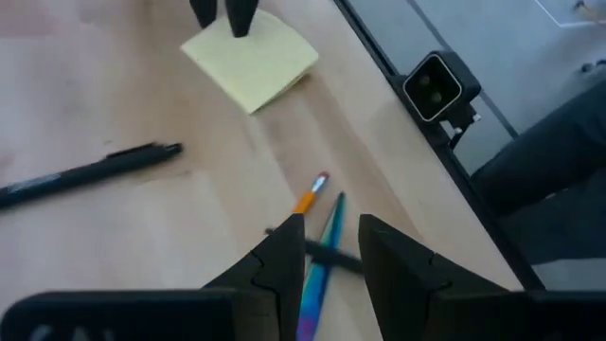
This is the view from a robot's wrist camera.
> Would you be wrong to say the black pen at (x=129, y=160) is in neither the centre nor the left of the picture?
(A) no
(B) yes
(B) yes
> Does the black pen at (x=129, y=160) fall inside the right half of the frame?
(A) yes
(B) no
(B) no
